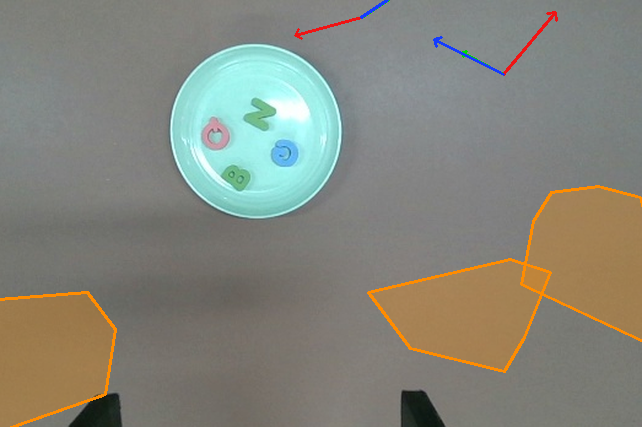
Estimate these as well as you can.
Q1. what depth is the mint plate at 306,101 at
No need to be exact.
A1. roughly 56 centimetres

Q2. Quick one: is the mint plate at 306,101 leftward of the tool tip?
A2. no

